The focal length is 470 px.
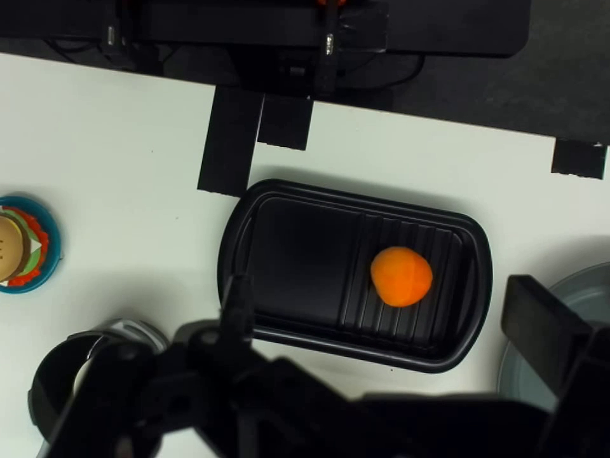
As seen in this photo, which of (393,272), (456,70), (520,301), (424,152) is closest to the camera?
(520,301)

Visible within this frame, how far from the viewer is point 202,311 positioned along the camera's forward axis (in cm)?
48.5

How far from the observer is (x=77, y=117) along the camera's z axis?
48.4 centimetres

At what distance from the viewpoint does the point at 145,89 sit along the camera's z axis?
19.02 inches

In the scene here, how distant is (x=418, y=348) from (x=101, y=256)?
13.48 inches

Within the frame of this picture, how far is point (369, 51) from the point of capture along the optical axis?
1.564ft

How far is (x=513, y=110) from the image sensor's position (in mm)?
1277

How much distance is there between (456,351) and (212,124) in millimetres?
334

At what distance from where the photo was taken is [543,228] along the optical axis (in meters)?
0.482

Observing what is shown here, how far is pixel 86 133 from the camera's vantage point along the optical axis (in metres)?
0.484

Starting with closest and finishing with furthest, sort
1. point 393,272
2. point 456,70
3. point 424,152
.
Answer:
point 393,272 → point 424,152 → point 456,70

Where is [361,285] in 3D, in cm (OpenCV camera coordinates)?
(5.8, 5.8, 47.8)

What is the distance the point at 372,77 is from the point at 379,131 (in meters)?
0.851

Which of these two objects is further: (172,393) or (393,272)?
(393,272)

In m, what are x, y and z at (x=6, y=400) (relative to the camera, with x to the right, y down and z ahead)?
(-0.321, 0.184, 0.489)

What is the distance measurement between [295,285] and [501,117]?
1.027 metres

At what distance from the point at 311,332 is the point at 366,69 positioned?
97.5 centimetres

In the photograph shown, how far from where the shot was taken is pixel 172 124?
484 mm

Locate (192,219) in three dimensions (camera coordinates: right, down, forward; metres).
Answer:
(-0.119, -0.010, 0.486)

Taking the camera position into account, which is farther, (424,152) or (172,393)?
(424,152)

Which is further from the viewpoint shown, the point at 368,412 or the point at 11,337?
the point at 11,337

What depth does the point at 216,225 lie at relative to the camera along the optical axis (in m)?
0.485

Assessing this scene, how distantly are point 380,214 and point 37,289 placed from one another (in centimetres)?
37.0
